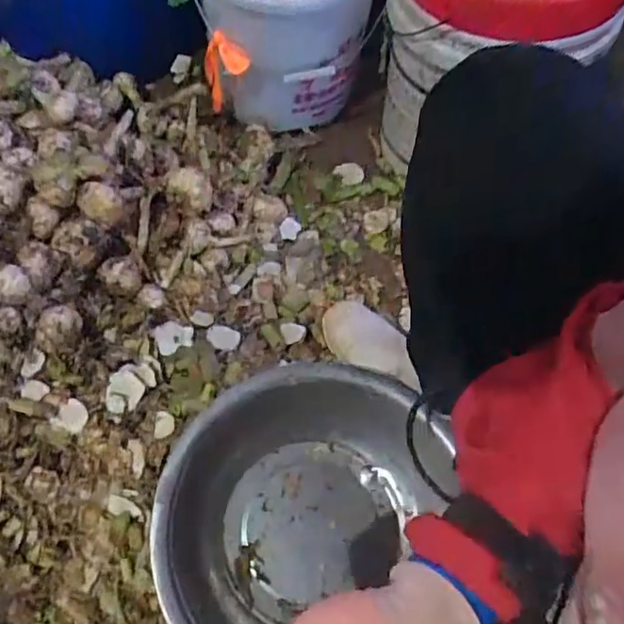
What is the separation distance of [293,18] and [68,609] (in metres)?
0.72

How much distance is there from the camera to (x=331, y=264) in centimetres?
82.5

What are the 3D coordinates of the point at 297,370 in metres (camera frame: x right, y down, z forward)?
(-0.017, 0.061, 0.602)

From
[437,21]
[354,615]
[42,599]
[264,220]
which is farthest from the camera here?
[264,220]

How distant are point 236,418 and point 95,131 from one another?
46.8 cm

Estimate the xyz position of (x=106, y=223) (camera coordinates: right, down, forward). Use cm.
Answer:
(-24.3, -10.3, 67.6)

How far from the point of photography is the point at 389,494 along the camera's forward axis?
0.65m

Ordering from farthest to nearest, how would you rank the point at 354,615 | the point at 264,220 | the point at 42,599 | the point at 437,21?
1. the point at 264,220
2. the point at 437,21
3. the point at 42,599
4. the point at 354,615

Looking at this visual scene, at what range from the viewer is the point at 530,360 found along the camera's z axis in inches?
15.70

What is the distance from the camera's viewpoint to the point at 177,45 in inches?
38.60

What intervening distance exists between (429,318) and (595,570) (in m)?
0.37

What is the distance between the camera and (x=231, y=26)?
0.75 metres

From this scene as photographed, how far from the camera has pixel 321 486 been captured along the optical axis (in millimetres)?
638

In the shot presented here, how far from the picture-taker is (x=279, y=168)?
0.88 meters

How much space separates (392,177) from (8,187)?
1.738ft

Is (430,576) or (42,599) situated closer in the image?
(430,576)

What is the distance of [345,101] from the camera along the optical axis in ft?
3.01

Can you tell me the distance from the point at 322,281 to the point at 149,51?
54.5cm

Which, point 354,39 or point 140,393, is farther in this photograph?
point 354,39

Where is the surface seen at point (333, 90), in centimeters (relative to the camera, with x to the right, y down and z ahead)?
(2.7, -31.7, 87.9)

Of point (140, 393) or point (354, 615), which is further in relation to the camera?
point (140, 393)

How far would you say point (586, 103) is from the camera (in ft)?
2.70

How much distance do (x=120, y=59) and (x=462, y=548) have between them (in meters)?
1.00
